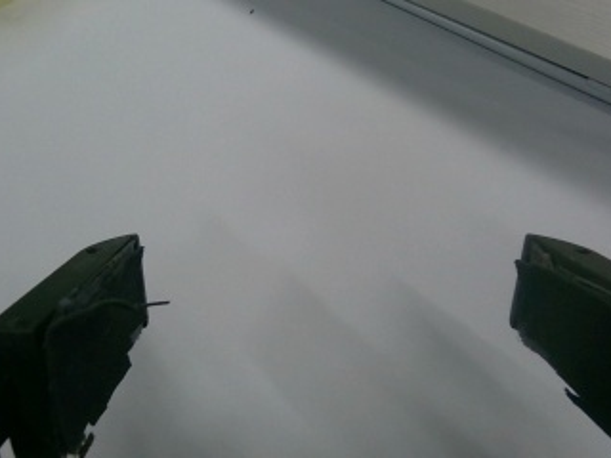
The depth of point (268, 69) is 7in.
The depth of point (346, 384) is 5in.
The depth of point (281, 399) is 5in.
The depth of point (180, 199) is 6in.
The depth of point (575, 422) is 4in.
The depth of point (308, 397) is 5in.
